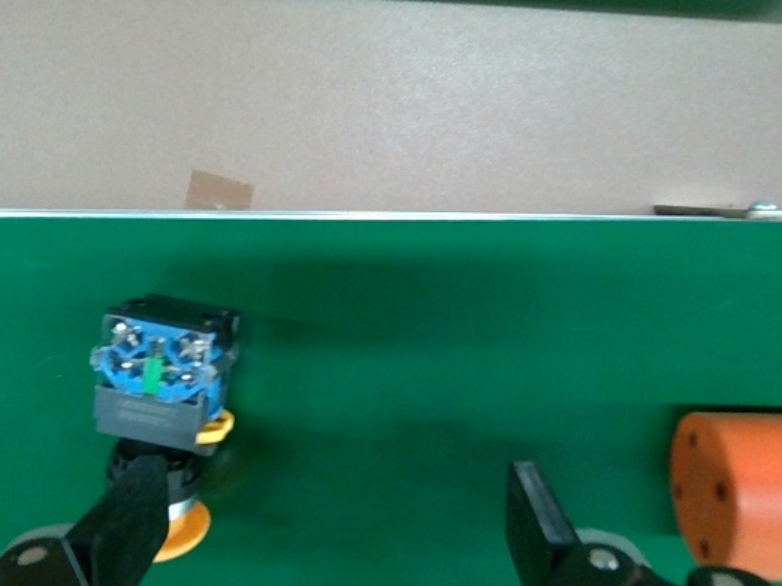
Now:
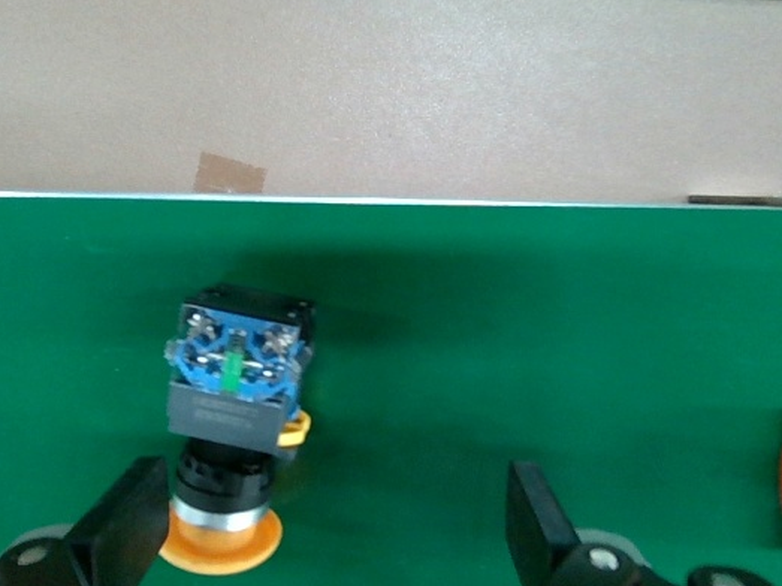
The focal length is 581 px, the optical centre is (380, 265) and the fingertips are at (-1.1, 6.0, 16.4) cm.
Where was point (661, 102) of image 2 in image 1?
[626, 118]
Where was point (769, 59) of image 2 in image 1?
[726, 76]
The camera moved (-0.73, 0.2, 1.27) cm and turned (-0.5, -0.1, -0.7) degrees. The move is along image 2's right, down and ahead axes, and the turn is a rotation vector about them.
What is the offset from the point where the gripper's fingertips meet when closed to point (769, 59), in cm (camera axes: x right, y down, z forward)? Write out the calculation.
In image 1: (726, 76)
Lens distortion: small
Without the rotation = (726, 76) rotated by (0.5, 0.1, 0.7) degrees = (731, 74)
Parallax in x = 731 - 769 = -38 px
Pixels from centre = 731 - 380 = 351 px
Depth = (focal length × move right - pixels from centre × move ahead) / parallax = (581 × (-0.73) - 351 × 1.27) / (-38) = (-424.13 - 445.77) / (-38) = -869.9 / (-38) = 22.9 cm
Right of the camera ≈ 15.5 cm
Down from the camera ≈ -8.3 cm
Offset = (right, down, depth) - fingertips = (15.5, -8.3, 22.9) - (-1.1, 6.0, 16.4) = (16.6, -14.3, 6.5) cm
If I closed now, would that point be between the fingertips? no
